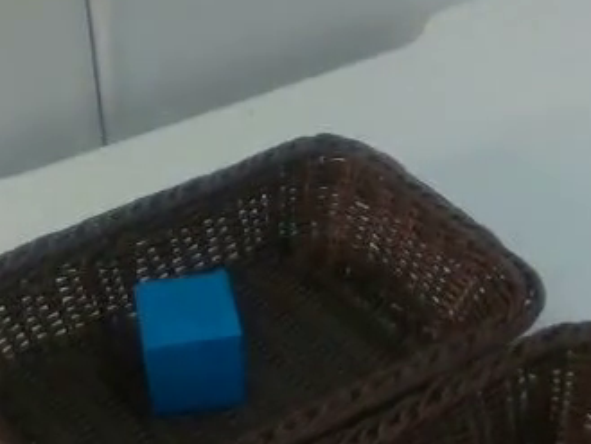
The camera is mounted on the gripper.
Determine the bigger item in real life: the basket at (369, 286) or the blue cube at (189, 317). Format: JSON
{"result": "basket"}
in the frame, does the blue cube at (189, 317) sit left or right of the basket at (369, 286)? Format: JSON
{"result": "left"}
